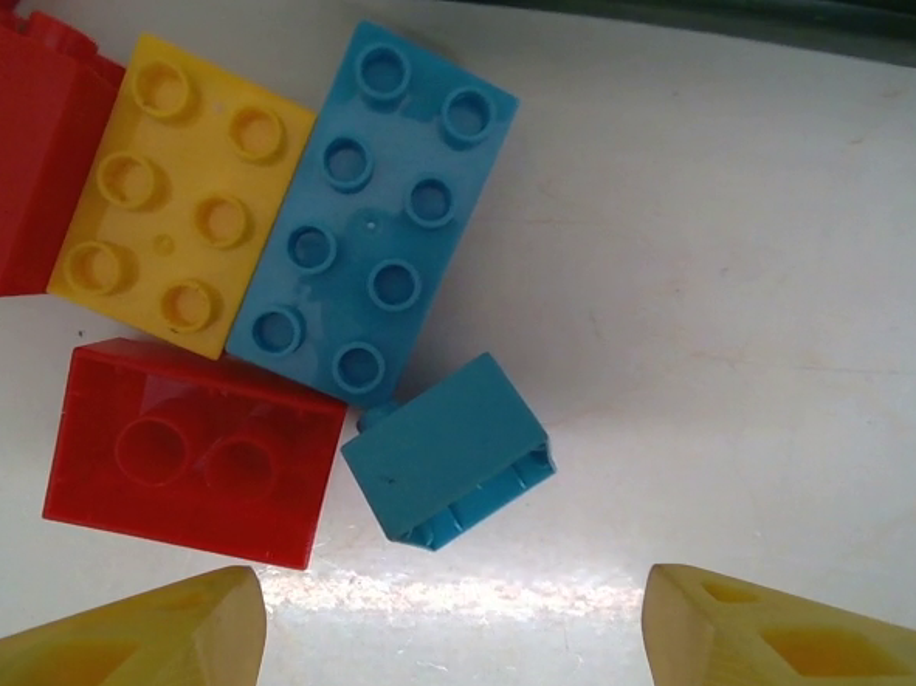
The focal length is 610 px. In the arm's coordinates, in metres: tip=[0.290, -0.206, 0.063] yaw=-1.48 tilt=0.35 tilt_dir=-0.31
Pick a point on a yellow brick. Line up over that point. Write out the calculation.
Yellow brick: pixel (199, 154)
Where the gripper would land: (431, 524)
Gap right in the picture ~ -0.039 m
Gap up in the picture ~ 0.071 m
Picture right, in the arm's axes = (cos(yaw), sin(yaw)) = (cos(-1.48), sin(-1.48)) = (0.091, -0.996)
Picture up, in the arm's axes = (-sin(yaw), cos(yaw)) = (0.996, 0.091)
Move = gap right * picture right + gap up * picture up = -0.039 * (0.091, -0.996) + 0.071 * (0.996, 0.091) = (0.067, 0.045) m
Goal = tip + move = (0.290, -0.206) + (0.067, 0.045) = (0.357, -0.161) m
Length of the move = sqrt(0.067**2 + 0.045**2) = 0.081 m
Lined up to begin with (within 0.02 m)? 0.081 >= 0.02, so no
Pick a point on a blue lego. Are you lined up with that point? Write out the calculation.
Blue lego: pixel (408, 132)
Where the gripper would land: (431, 524)
Gap right in the picture ~ -0.003 m
Gap up in the picture ~ 0.076 m
Picture right, in the arm's axes = (cos(yaw), sin(yaw)) = (cos(-1.48), sin(-1.48)) = (0.091, -0.996)
Picture up, in the arm's axes = (-sin(yaw), cos(yaw)) = (0.996, 0.091)
Move = gap right * picture right + gap up * picture up = -0.003 * (0.091, -0.996) + 0.076 * (0.996, 0.091) = (0.075, 0.010) m
Goal = tip + move = (0.290, -0.206) + (0.075, 0.010) = (0.365, -0.196) m
Length of the move = sqrt(0.075**2 + 0.010**2) = 0.076 m
Lined up (within 0.02 m)? 0.076 >= 0.02, so no
